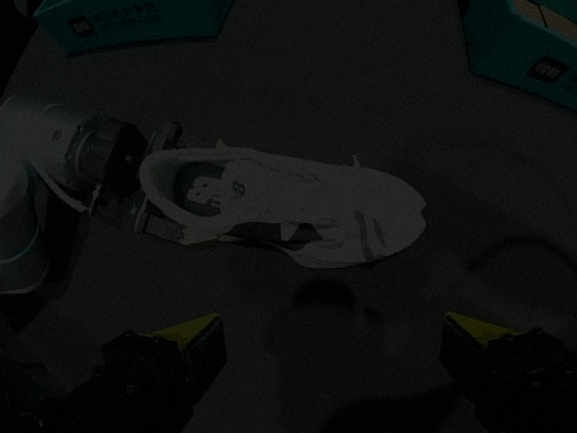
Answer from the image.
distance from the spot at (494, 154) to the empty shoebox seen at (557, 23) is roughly 45 cm
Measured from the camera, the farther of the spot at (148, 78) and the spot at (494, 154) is the spot at (148, 78).
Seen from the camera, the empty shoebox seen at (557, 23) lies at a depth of 36 cm.
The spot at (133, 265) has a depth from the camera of 37 cm.
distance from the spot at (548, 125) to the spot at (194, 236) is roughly 54 cm
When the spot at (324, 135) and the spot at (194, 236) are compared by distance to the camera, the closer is the spot at (194, 236).
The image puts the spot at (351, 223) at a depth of 28 cm.
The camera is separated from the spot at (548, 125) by 34 cm.
